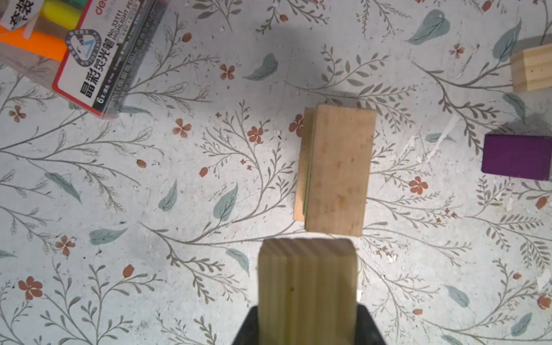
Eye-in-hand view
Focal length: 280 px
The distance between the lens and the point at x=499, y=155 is 7.9 inches.
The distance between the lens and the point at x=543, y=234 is 8.4 inches.
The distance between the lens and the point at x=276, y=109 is 8.8 inches.
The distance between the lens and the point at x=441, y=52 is 8.0 inches.
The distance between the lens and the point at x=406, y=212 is 8.8 inches.
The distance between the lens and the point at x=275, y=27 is 8.5 inches.
